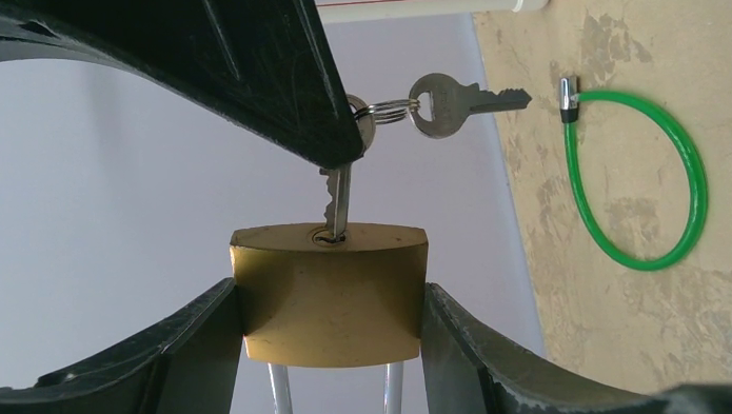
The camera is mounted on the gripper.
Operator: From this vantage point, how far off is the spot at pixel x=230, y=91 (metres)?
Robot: It's about 0.114 metres away.
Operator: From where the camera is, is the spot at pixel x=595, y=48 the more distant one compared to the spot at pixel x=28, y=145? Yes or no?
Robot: no
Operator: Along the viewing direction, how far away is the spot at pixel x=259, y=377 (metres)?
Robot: Close to 0.712 metres.
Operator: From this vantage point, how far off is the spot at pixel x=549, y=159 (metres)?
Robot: About 0.678 metres.
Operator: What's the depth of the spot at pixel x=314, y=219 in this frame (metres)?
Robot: It's about 0.749 metres away.
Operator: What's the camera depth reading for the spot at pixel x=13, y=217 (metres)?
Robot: Approximately 0.670 metres.
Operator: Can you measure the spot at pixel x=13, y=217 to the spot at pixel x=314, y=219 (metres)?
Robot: 0.458 metres
